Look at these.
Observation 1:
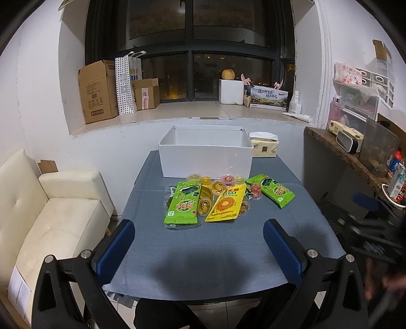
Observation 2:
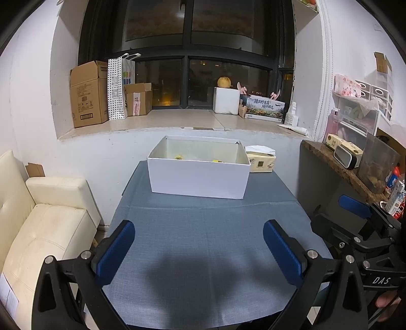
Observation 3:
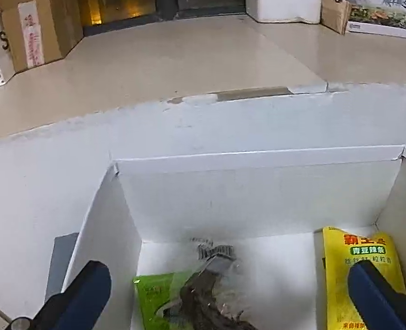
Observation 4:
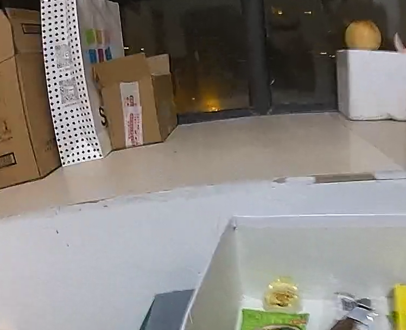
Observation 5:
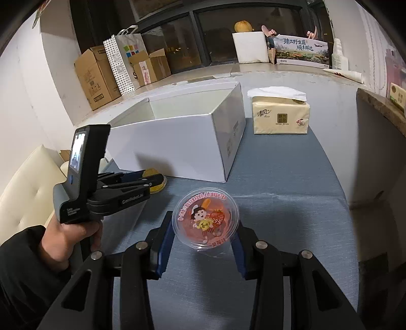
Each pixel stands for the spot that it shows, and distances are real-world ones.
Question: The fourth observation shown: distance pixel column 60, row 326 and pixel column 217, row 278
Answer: Around 442 mm.

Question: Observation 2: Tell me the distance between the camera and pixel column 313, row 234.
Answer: Around 335 mm.

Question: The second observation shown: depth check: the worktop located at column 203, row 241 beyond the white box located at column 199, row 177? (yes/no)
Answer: No.

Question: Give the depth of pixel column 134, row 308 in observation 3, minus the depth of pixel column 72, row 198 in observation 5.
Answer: 127 mm.

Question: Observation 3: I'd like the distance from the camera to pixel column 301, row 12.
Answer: Around 601 mm.

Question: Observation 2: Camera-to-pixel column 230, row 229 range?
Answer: Around 367 mm.

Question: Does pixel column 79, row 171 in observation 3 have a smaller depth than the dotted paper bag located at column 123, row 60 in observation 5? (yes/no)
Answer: Yes.

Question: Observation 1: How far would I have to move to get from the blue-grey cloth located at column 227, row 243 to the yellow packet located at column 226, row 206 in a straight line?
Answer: Around 89 mm.

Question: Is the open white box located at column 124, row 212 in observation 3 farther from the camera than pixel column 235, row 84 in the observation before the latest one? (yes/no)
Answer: No.

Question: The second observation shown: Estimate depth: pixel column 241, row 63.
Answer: Around 940 mm.

